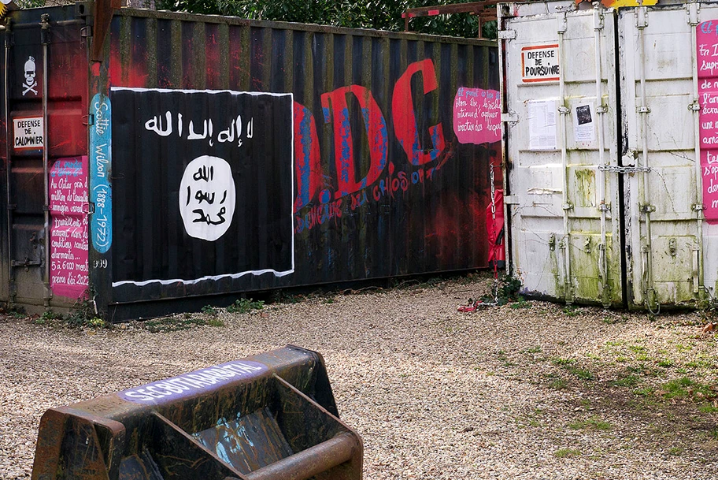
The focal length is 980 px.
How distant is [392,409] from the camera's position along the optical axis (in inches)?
240

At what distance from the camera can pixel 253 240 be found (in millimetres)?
9805

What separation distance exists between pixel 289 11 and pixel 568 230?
7366mm

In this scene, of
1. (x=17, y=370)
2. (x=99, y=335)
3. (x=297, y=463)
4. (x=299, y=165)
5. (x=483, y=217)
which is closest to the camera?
(x=297, y=463)

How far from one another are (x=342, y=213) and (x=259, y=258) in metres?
1.21

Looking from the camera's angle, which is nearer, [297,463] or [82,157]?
[297,463]

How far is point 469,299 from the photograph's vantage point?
10008 mm

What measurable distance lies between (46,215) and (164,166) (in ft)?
3.88

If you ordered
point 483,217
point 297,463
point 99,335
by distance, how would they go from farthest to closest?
point 483,217, point 99,335, point 297,463

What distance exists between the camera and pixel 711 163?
8445 mm

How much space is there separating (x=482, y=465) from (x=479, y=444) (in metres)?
0.32

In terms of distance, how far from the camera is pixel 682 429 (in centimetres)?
567

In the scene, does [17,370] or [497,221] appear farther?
[497,221]

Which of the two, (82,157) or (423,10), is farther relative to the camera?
(423,10)

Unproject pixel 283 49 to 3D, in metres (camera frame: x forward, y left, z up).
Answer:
(9.89, 0.77, 1.93)

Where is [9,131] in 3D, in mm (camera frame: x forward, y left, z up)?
(9281, 3329, 1033)

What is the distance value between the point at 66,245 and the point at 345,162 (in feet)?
10.4

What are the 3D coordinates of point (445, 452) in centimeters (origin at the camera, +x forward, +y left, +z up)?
(528, -47, -115)

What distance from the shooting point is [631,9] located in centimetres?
852

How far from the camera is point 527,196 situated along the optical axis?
936 cm

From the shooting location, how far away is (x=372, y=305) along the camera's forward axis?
33.0ft

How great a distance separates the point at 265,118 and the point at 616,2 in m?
3.55

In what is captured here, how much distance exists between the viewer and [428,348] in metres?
7.89
